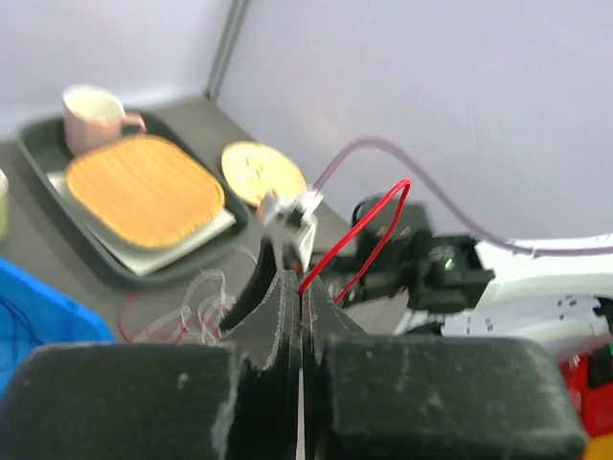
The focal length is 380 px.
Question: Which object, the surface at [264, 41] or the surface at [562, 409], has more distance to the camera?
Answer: the surface at [264, 41]

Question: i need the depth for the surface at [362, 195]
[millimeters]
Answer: 876mm

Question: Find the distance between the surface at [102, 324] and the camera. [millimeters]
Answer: 400mm

